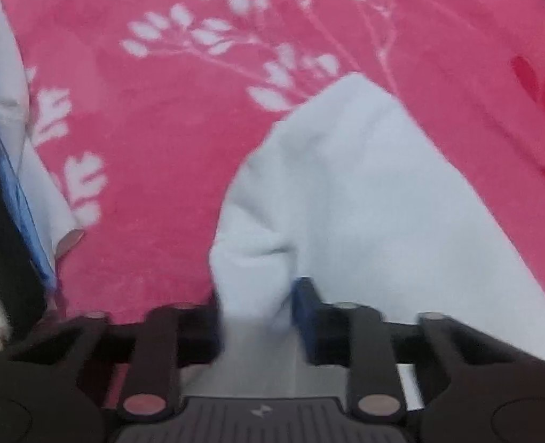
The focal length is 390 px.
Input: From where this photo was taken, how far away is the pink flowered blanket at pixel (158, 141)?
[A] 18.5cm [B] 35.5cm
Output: A
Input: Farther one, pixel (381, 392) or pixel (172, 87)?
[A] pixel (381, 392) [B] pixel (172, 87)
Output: B
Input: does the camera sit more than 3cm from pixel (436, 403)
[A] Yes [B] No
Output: A
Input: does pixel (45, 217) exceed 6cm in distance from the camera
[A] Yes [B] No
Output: A
